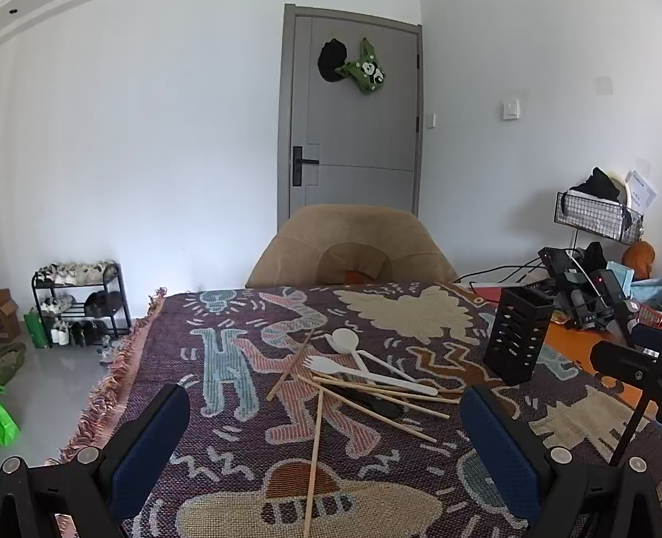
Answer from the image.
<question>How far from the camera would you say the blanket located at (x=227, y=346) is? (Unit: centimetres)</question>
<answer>about 46.6 cm</answer>
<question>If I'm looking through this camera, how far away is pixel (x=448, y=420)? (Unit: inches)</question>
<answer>about 13.0 in</answer>
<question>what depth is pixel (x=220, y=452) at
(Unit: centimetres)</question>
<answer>about 27.3 cm</answer>
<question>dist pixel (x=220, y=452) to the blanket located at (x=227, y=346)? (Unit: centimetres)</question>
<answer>about 20.9 cm</answer>
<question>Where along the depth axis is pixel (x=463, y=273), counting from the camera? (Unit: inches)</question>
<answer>about 61.1 in</answer>
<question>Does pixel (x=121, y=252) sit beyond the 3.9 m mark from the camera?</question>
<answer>no</answer>
